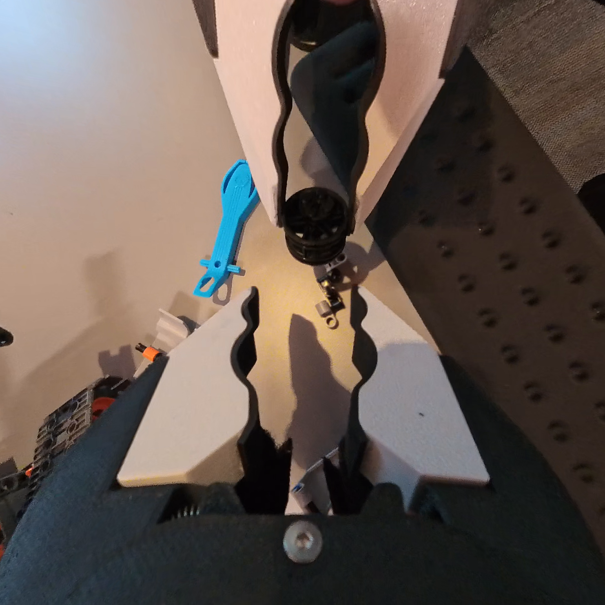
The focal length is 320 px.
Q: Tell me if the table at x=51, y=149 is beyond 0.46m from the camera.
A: No.
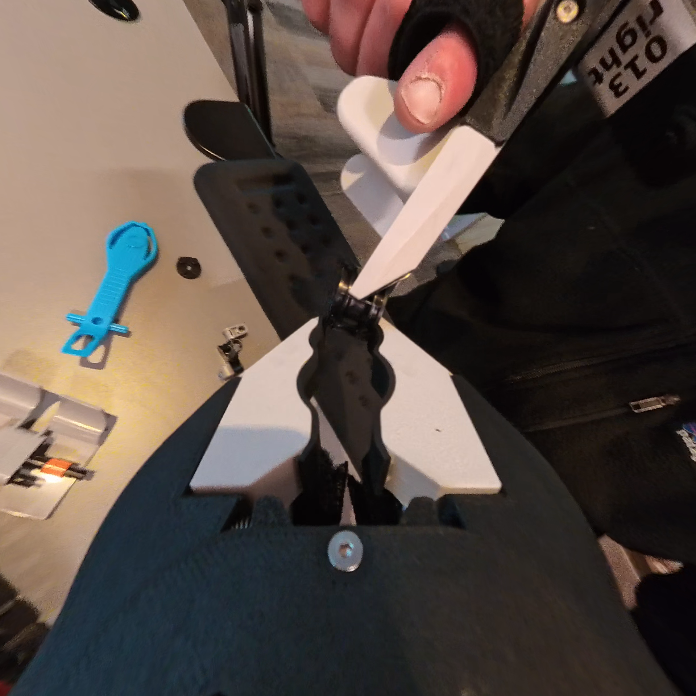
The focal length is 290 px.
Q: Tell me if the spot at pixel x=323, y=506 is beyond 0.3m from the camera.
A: No.
